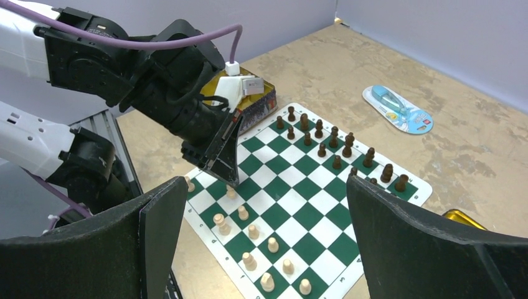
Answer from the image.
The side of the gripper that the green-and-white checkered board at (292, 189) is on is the right.
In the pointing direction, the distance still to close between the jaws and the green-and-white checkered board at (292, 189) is 0.16 metres.
